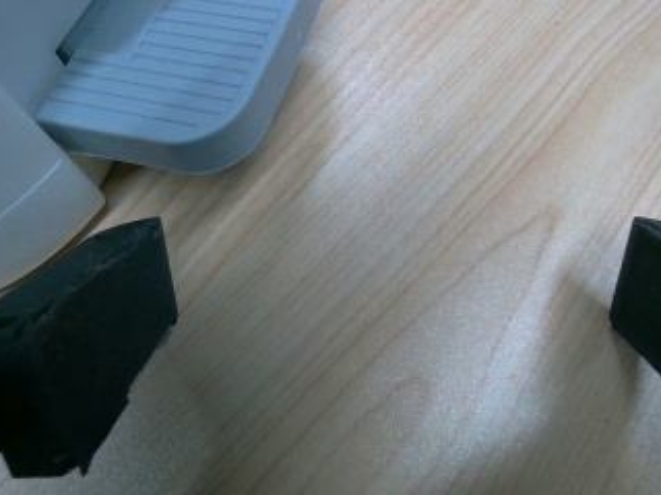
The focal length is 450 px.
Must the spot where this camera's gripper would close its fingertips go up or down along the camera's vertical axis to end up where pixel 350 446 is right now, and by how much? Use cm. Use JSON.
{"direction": "down", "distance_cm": 3.7}

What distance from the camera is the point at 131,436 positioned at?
0.299 ft

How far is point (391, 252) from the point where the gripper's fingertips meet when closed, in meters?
0.009

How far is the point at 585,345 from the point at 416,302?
1.46 inches

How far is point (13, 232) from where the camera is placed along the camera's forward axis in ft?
0.29

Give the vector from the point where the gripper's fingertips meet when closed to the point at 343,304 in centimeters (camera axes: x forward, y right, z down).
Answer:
(-1.2, -1.5, 1.0)

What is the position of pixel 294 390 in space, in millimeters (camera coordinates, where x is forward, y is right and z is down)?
(92, -7, 29)

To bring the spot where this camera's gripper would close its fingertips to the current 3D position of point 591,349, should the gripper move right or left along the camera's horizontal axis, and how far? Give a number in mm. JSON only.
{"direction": "right", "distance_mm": 38}

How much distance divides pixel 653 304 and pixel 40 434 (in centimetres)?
9.4

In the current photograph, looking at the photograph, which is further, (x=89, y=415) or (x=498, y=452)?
(x=498, y=452)

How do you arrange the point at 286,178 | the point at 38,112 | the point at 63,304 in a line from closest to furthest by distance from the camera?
the point at 63,304, the point at 38,112, the point at 286,178

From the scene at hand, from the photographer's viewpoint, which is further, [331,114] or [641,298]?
[331,114]

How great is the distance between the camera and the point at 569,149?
11.0 centimetres

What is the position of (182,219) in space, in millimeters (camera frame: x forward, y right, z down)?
(109, -35, -7)

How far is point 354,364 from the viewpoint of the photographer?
0.09 metres

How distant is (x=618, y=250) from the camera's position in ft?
0.33

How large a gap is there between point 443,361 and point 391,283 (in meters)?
0.02

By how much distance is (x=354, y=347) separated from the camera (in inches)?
3.73

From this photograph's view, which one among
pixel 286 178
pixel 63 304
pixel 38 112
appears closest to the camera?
pixel 63 304

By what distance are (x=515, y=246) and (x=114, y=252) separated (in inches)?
3.21

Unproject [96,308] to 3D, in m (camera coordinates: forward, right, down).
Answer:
(0.066, -0.033, 0.009)

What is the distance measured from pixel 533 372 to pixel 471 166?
51mm

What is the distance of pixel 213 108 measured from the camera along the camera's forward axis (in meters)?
0.08

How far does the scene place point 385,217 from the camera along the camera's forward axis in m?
0.11

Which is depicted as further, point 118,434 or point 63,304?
point 118,434

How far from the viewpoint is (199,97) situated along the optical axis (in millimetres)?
81

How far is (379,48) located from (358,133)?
29 millimetres
